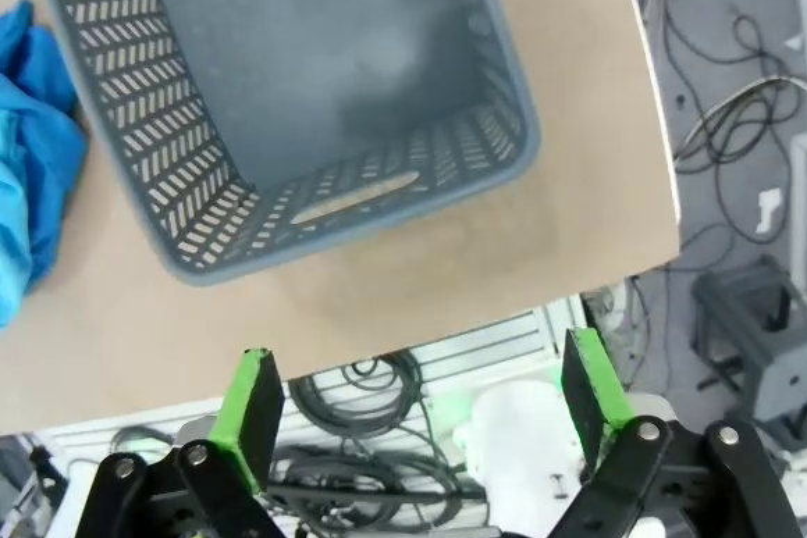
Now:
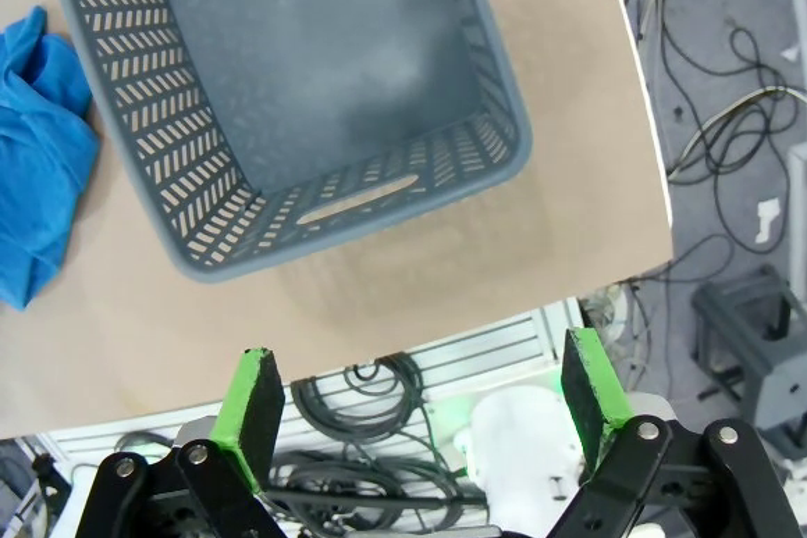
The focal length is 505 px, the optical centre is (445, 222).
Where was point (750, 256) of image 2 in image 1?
[751, 246]
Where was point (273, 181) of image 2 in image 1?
[267, 175]
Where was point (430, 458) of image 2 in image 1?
[429, 452]
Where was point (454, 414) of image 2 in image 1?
[453, 409]
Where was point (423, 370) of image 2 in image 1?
[422, 364]
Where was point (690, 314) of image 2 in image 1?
[690, 303]
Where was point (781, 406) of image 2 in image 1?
[780, 397]
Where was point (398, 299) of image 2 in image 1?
[397, 296]
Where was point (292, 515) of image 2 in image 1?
[290, 509]
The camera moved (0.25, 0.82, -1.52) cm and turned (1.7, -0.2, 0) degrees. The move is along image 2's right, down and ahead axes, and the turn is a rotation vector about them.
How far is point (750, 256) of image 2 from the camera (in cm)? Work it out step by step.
In image 1: (751, 246)
Lens distortion: too large to triangulate
Estimated depth ≈ 143.9 cm
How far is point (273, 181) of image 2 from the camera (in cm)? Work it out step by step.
In image 1: (267, 175)
Lens distortion: too large to triangulate
Estimated depth ≈ 38.3 cm
